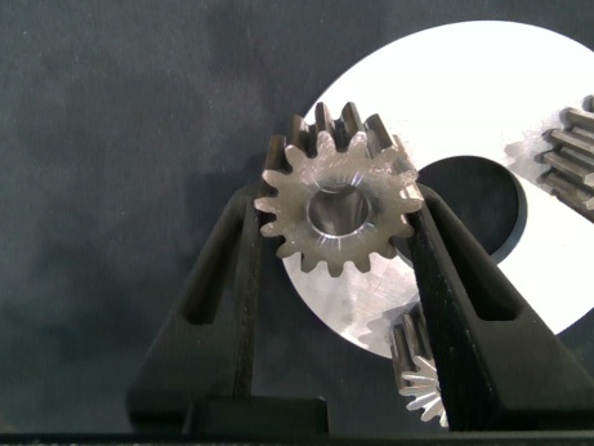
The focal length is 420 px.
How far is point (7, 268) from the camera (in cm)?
19.0
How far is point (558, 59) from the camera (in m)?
0.13
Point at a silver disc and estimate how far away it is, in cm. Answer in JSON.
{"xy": [519, 98], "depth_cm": 13.7}
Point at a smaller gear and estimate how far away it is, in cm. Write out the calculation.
Position in the image: (340, 217)
Edges: (270, 167), (405, 214)
Apparent size = √((405 − 270)² + (214 − 167)²) = 143 px
True size ≈ 3.5 cm
Depth = focal length × true size ÷ apparent size = 420 × 3.5 ÷ 143 = 10.3 cm
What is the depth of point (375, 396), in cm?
19.9
